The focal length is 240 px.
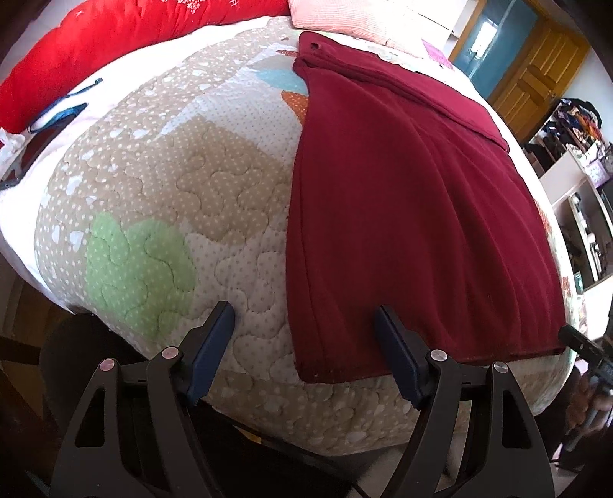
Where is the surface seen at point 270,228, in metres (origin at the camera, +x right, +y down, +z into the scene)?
(-0.018, -0.013, 0.131)

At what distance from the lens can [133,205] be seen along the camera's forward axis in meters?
0.113

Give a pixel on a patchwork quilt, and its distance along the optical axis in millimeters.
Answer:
[172,199], 123 millimeters

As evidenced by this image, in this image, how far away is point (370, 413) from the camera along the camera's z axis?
0.113m

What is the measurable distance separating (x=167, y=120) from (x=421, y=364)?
223mm

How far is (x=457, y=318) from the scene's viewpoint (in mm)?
130

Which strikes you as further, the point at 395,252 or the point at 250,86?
the point at 250,86

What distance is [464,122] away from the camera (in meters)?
0.252

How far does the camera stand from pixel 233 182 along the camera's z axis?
13.8 cm

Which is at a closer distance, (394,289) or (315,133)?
(394,289)

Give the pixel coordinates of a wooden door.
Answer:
(536, 80)

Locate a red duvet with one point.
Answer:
[114, 41]

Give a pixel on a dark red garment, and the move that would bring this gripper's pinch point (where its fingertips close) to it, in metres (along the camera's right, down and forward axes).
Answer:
(402, 214), offset (0.067, -0.060, 0.018)

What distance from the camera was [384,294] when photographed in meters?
0.127

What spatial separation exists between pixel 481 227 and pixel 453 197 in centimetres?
3.7

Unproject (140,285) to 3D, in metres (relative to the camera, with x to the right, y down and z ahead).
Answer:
(-0.085, 0.018, 0.102)

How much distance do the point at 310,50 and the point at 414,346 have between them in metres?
0.351

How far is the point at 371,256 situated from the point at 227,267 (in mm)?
81

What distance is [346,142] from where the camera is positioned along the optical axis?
0.167m

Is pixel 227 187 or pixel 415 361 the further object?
pixel 227 187

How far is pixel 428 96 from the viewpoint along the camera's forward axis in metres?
0.241
